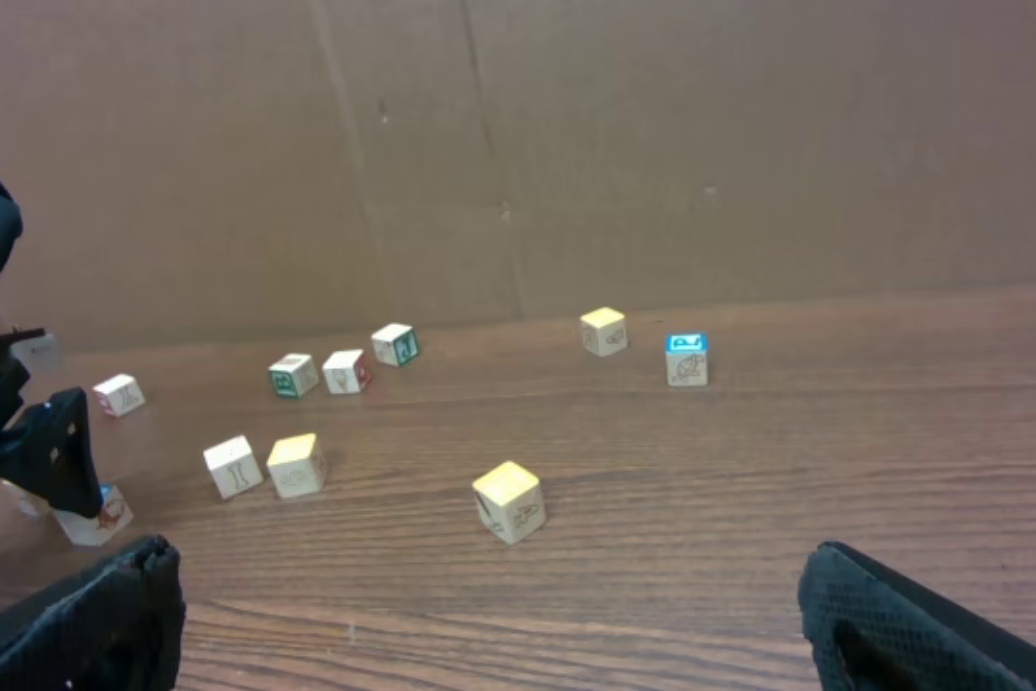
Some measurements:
Grasp planning: width of the whitish pretzel cube located at <507, 488>? In centimetres, please.

4.0 centimeters

What distance is there between the blue-faced cube located at <687, 344> and the green-faced cube located at <294, 373>? In centimetres, please.

34.5 centimeters

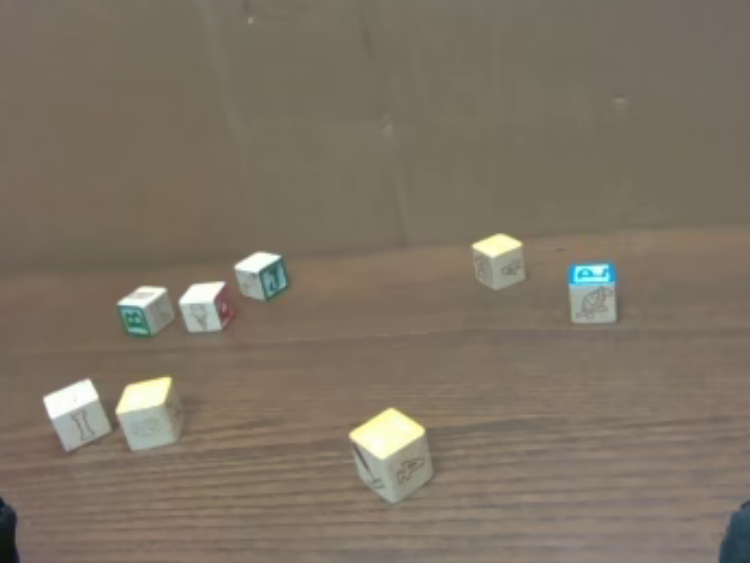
What distance is there between the blue-faced cube located at <594, 276> and the green-faced cube located at <264, 278>? In centimetres, please.

26.9 centimeters

